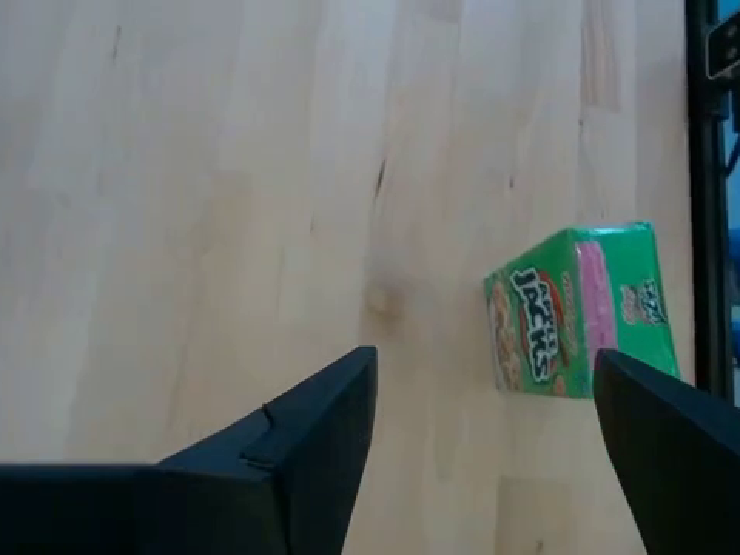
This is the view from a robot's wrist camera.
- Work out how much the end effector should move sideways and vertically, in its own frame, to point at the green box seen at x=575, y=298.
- right: 4.7 centimetres, then down: 2.1 centimetres
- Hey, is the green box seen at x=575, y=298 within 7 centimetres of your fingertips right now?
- no
